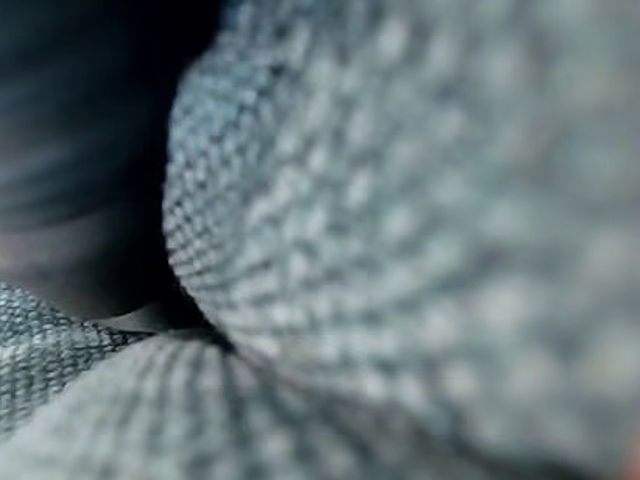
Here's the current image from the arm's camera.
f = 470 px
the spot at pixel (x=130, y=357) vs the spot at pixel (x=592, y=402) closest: The spot at pixel (x=592, y=402).
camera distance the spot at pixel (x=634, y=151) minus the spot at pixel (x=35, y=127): -2.0 cm.
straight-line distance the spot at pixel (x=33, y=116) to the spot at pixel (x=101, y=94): 0.7 cm.
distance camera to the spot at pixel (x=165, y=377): 3.5 cm.
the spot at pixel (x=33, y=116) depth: 4.2 cm.
